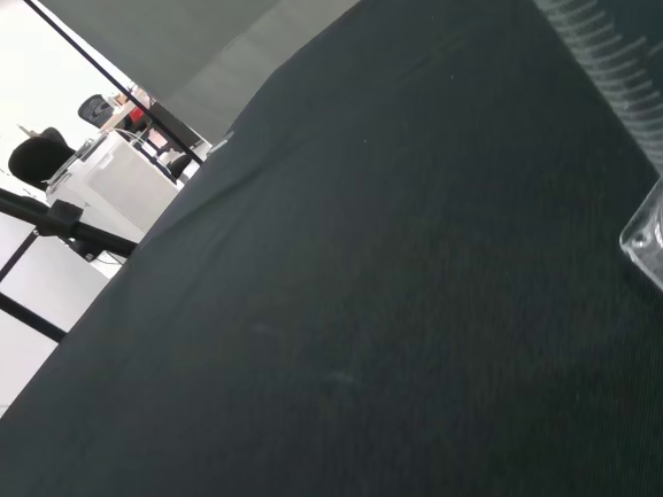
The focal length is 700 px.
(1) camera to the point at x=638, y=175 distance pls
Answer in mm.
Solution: 212 mm
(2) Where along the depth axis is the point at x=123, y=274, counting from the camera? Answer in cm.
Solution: 68.7 cm
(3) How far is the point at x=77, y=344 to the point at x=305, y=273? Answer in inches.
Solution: 13.6 in
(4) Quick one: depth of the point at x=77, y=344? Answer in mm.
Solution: 612 mm
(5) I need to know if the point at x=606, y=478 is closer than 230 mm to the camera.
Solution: Yes
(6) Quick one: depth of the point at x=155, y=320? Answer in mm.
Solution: 484 mm
